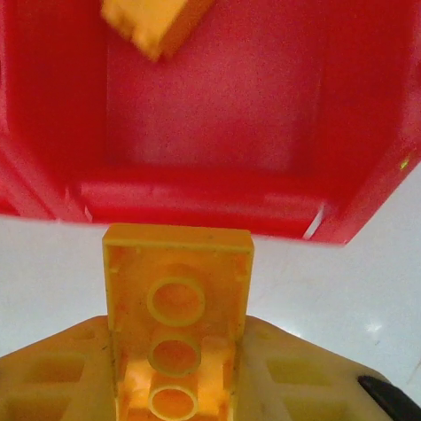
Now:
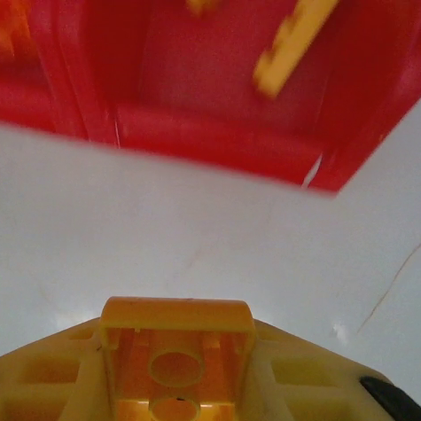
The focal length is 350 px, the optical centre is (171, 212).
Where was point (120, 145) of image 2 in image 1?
[91, 220]
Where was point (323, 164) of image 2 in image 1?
[325, 216]
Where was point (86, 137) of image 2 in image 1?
[52, 217]
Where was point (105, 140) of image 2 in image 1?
[73, 217]
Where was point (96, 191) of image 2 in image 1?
[79, 262]
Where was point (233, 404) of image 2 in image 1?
on the gripper
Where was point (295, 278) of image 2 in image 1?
[314, 331]
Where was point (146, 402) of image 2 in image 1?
moved
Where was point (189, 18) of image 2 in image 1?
[150, 63]
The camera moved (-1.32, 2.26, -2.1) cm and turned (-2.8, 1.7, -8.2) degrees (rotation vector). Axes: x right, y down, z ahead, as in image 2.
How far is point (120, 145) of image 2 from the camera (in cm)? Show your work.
Match in image 1: (91, 220)
Lens distortion: small
With the camera's turn undone = (91, 220) rotated by (2.8, -1.7, 8.2) degrees = (81, 191)
Disparity in y = 191 - 145 = 46 px
Pixels from centre = 191 - 212 = -21 px
Depth = (focal length * move down - pixels from centre * move ahead) / disparity = (350 * 2.26 - (-21) * (-2.1)) / 46 = (791 - 44.1) / 46 = 746.9 / 46 = 16.2 cm
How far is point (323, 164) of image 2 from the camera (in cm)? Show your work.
Match in image 1: (325, 216)
Lens distortion: small
With the camera's turn undone = (325, 216) rotated by (2.8, -1.7, 8.2) degrees = (312, 220)
Disparity in y = 220 - 164 = 56 px
Pixels from centre = 220 - 212 = 8 px
Depth = (focal length * move down - pixels from centre * move ahead) / disparity = (350 * 2.26 - 8 * (-2.1)) / 56 = (791 - (-16.8)) / 56 = 807.8 / 56 = 14.4 cm
